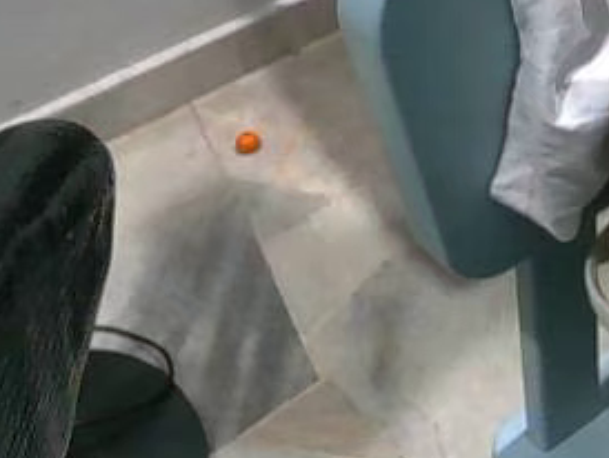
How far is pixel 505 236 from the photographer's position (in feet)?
1.331

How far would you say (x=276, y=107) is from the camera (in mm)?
1256

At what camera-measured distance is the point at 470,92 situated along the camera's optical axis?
1.162 ft

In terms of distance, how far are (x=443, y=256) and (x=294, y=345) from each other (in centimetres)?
61.7

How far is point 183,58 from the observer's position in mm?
1238

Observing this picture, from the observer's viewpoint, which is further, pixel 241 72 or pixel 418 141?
pixel 241 72

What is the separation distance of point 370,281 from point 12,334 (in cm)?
98.4

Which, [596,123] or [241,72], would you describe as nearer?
[596,123]

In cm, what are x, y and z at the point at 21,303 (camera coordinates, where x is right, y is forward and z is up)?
(-2.2, 7.3, -0.6)

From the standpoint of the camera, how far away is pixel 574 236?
1.274ft

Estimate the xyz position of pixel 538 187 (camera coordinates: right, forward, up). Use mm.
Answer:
(96, 363, 17)

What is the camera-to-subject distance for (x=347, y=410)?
3.141 feet

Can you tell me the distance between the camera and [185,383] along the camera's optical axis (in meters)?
0.997

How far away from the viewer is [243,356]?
1.010 metres

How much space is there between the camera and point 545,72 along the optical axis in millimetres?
328

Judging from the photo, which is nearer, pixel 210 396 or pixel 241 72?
pixel 210 396

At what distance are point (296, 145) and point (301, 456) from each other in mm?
433

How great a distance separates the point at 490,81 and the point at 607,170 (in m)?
0.059

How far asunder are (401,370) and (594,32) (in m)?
0.686

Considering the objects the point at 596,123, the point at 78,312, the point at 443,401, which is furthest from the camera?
the point at 443,401

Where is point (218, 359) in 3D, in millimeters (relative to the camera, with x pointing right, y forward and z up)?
(-92, 1011, -140)

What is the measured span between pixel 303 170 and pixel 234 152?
10.2 cm

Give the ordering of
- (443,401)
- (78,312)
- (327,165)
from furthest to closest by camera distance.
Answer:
(327,165) → (443,401) → (78,312)
